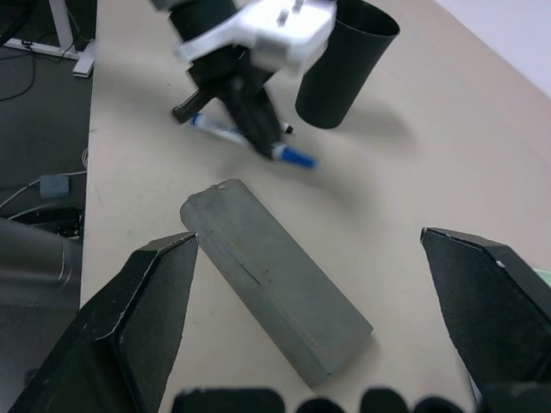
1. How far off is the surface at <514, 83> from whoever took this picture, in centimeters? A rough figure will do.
61 centimeters from the camera.
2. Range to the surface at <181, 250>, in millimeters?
That's 92 millimeters.
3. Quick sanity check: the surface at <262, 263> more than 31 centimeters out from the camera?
No.
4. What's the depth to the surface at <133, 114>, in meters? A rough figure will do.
Roughly 0.32 meters from the viewpoint.
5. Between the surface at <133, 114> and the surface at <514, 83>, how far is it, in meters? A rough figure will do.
I get 0.66 meters.
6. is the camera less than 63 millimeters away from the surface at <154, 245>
No.
